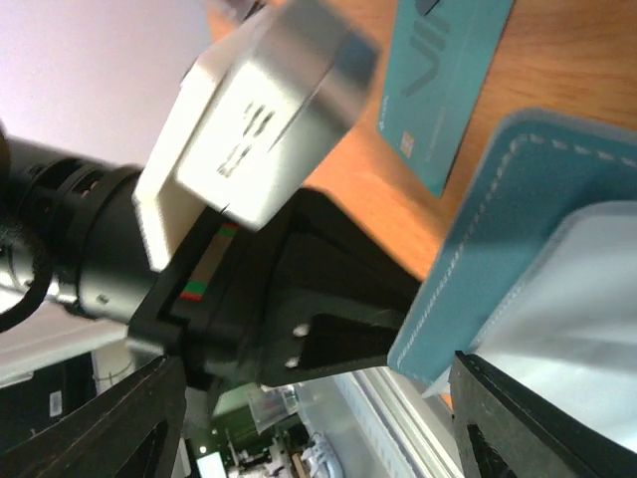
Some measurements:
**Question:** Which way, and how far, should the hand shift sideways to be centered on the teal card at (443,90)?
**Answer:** right 0.046 metres

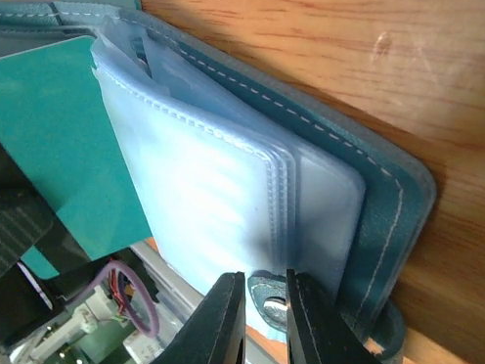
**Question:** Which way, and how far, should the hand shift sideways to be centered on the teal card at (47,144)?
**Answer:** left 0.064 metres

